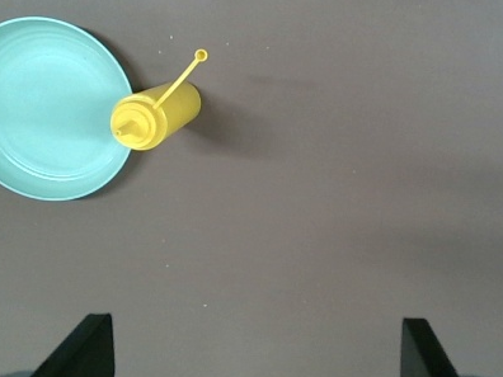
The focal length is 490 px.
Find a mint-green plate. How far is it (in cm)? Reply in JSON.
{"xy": [38, 86], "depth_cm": 53.5}
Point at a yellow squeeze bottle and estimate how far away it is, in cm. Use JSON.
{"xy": [147, 116], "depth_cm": 39.4}
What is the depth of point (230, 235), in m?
0.57
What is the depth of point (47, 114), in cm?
54.2
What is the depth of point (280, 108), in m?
0.54
